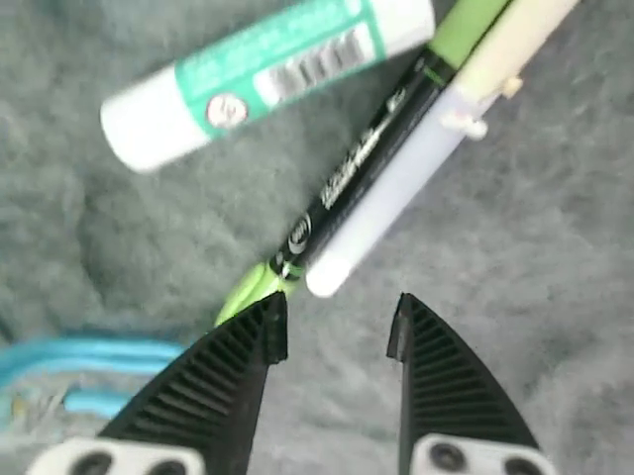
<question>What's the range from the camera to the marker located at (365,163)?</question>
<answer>Approx. 12.9 cm.</answer>
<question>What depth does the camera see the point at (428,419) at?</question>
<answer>Approx. 8.6 cm.</answer>
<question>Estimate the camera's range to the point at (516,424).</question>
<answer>Approx. 8.4 cm.</answer>
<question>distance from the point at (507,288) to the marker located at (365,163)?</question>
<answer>Approx. 6.8 cm.</answer>
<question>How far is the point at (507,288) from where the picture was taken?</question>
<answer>Approx. 15.3 cm.</answer>
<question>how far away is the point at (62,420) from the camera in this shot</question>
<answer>Approx. 18.5 cm.</answer>
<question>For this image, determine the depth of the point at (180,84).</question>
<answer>Approx. 10.9 cm.</answer>
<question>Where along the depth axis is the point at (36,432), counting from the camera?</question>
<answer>Approx. 18.9 cm.</answer>
